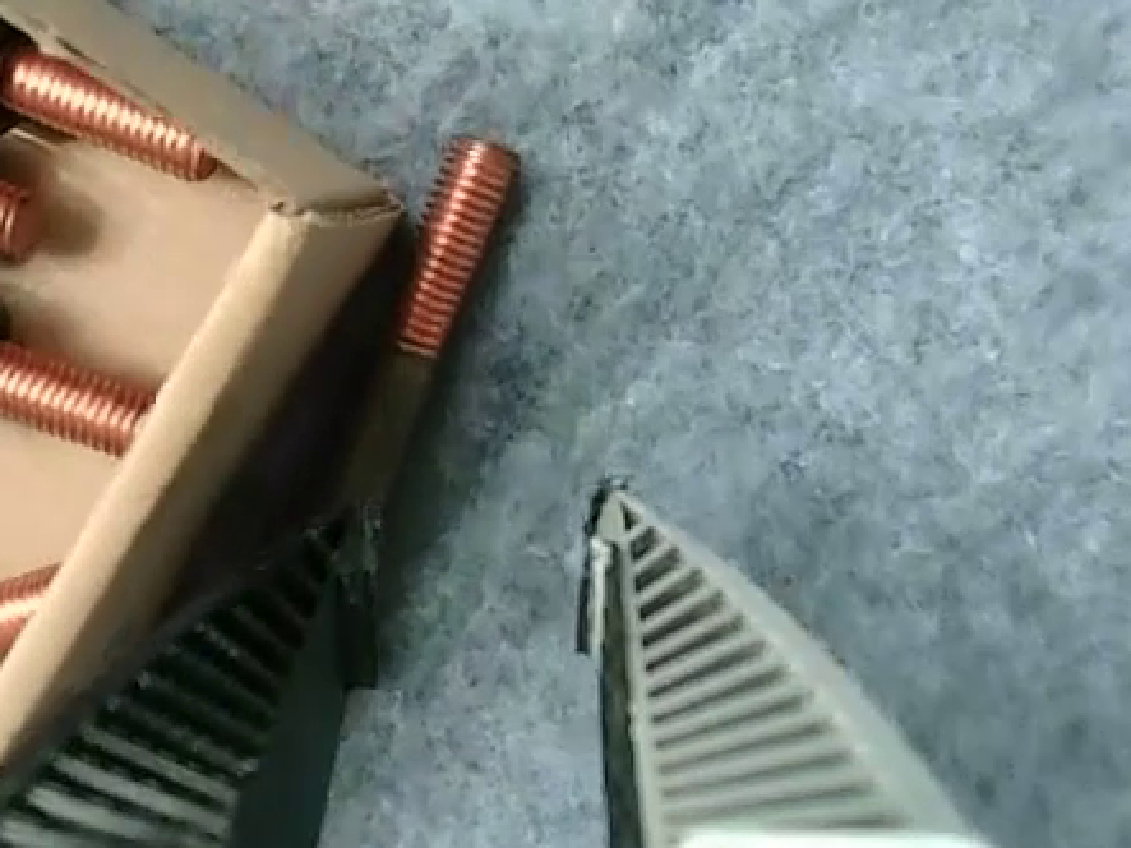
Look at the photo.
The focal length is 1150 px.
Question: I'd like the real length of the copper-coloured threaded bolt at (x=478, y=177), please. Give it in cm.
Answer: 2.8 centimetres

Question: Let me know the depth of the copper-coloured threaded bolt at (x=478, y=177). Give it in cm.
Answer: 14.1 centimetres

